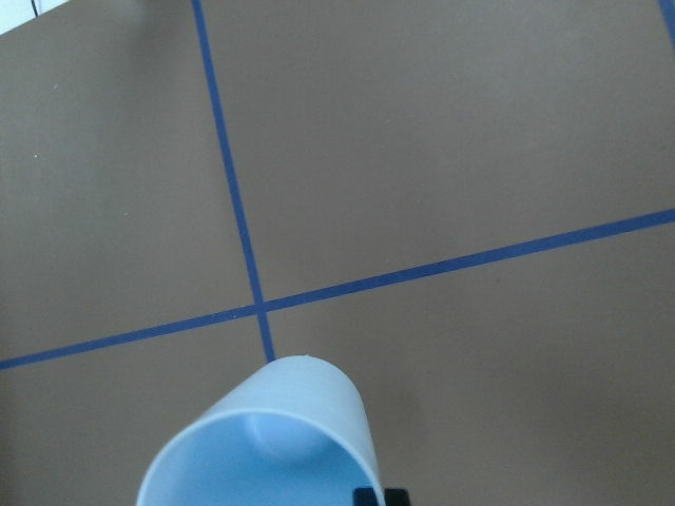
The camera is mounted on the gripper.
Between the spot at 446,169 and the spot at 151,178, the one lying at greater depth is the spot at 151,178.
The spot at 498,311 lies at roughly 397mm from the camera.
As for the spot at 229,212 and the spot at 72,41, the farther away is the spot at 72,41.
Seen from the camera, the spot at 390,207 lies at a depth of 429mm.
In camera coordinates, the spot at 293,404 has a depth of 179mm.
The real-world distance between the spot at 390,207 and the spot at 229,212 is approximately 161mm.
